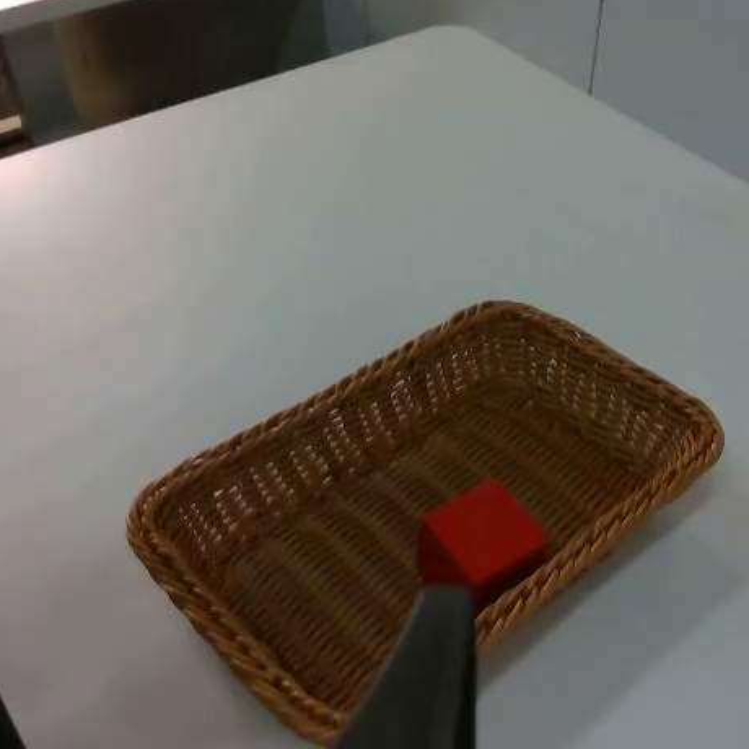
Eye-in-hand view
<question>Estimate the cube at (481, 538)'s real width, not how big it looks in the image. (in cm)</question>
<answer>6.8 cm</answer>
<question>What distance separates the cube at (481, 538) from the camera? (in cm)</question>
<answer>50.2 cm</answer>
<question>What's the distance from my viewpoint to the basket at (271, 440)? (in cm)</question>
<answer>55.8 cm</answer>
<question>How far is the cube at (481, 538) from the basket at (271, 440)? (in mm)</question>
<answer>138 mm</answer>
